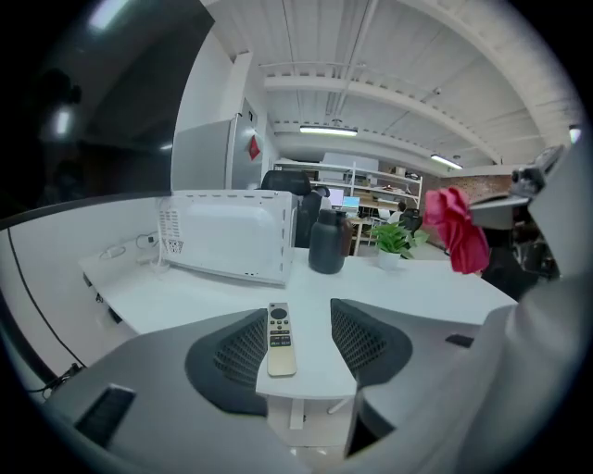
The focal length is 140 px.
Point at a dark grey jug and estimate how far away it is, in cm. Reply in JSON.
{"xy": [326, 240], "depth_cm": 44.7}
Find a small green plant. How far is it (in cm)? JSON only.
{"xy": [394, 242], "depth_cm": 52.1}
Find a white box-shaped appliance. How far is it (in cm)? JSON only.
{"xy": [227, 234], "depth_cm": 33.1}
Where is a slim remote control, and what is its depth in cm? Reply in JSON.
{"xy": [280, 338], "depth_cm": 21.2}
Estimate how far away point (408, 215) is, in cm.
233.1
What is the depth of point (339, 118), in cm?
254.2
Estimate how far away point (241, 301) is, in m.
0.312
